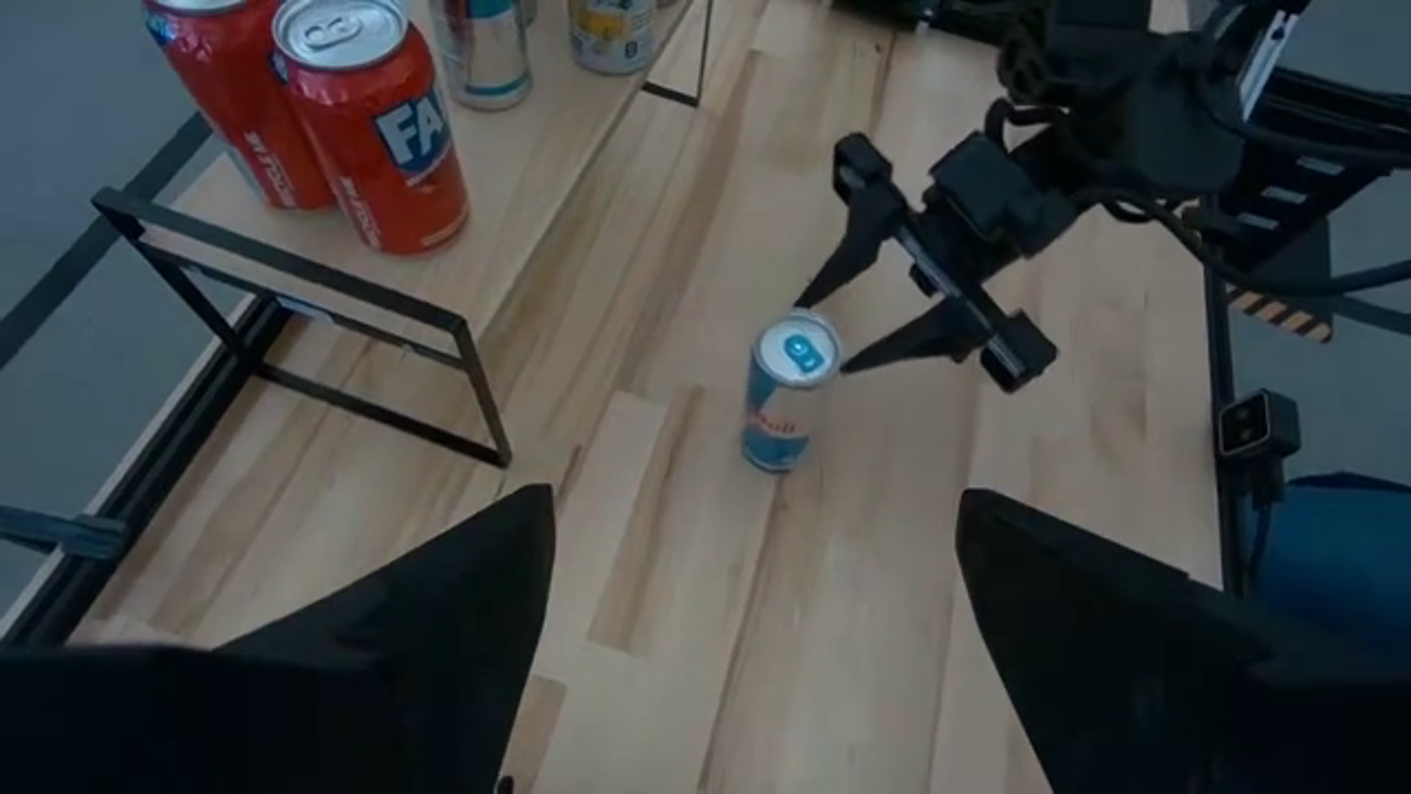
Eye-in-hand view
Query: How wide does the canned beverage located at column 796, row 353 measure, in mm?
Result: 45 millimetres
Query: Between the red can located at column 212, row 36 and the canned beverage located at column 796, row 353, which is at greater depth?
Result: The canned beverage
